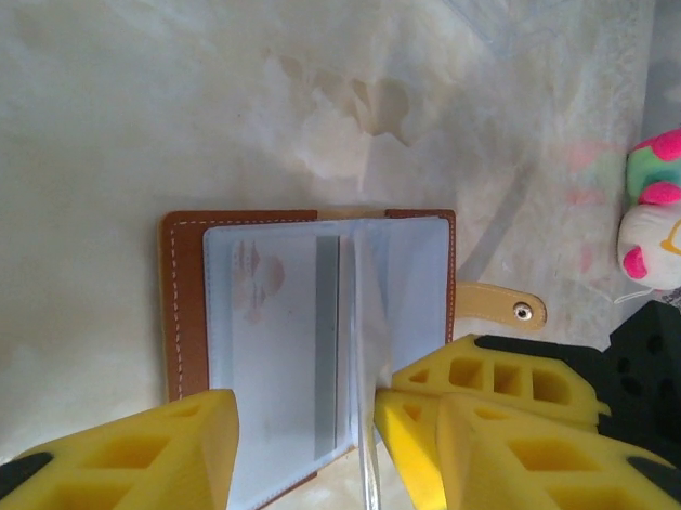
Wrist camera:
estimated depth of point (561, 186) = 0.371 meters
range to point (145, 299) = 0.117 meters
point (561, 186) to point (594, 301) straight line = 0.190 meters
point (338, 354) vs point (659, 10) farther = Point (659, 10)
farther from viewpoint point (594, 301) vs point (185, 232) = Point (594, 301)
